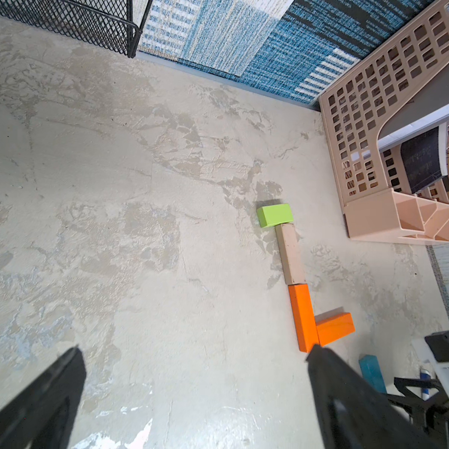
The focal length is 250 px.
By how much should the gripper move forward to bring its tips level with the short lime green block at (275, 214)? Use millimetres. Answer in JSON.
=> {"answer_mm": 296}
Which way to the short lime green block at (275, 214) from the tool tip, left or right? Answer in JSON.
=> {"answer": "right"}
